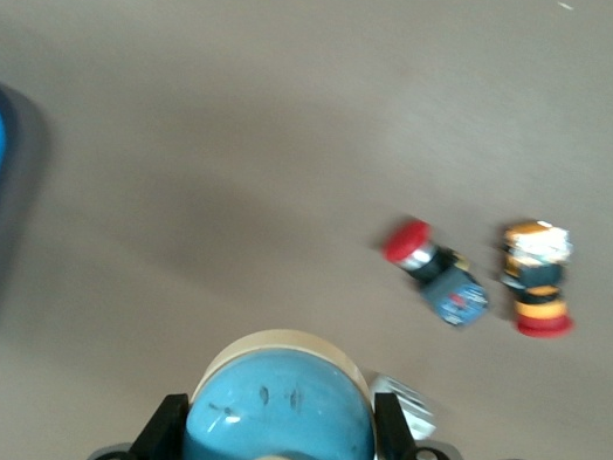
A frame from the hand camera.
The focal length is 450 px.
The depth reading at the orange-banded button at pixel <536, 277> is 30.9 centimeters.
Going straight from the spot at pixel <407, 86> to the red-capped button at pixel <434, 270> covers 12.7 centimeters.
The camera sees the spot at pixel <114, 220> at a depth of 34.8 centimeters.
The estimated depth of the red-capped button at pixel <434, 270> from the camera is 31.0 centimeters.
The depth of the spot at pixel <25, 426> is 40.4 centimeters.
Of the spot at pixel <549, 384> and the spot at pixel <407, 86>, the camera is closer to the spot at pixel <407, 86>.
